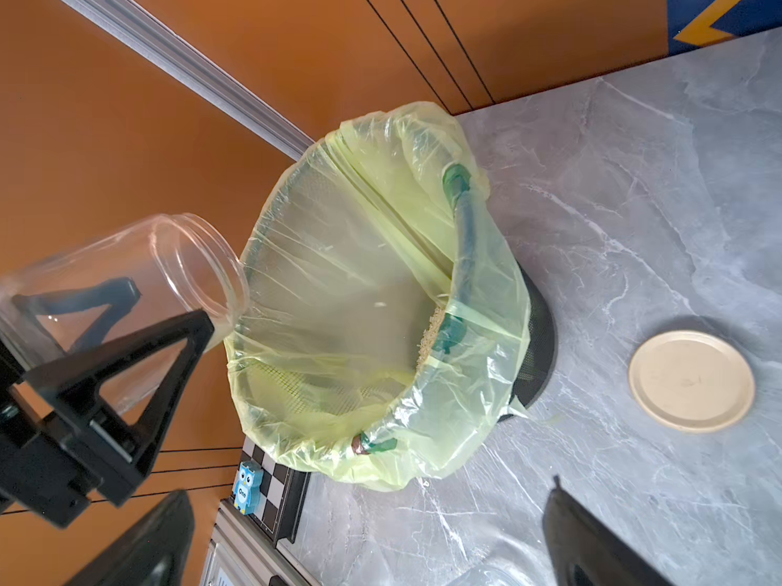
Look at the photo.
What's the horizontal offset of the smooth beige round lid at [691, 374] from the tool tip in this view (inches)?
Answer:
10.9 inches right
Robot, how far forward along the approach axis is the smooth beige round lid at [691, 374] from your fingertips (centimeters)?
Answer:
18.6 centimeters
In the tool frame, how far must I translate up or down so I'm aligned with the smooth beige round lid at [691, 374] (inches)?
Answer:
3.8 inches down
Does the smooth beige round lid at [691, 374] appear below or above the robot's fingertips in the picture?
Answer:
above
